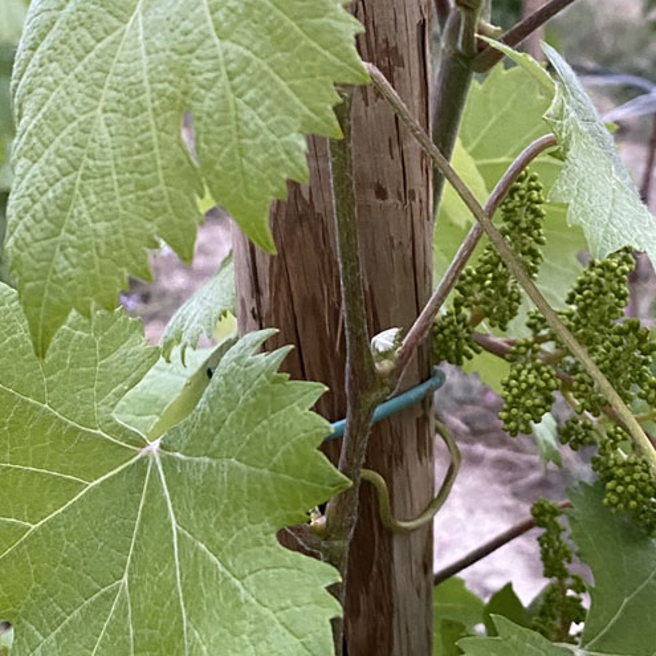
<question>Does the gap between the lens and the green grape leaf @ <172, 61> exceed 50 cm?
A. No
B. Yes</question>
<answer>A</answer>
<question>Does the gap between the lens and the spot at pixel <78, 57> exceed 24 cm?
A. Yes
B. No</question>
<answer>A</answer>
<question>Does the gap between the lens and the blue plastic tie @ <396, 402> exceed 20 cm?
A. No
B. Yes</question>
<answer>B</answer>
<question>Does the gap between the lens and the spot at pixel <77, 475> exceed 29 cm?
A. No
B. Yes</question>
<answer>B</answer>
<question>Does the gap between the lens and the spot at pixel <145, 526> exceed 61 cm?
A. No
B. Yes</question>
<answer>A</answer>
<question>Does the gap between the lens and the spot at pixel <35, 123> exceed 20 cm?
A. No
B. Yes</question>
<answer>B</answer>
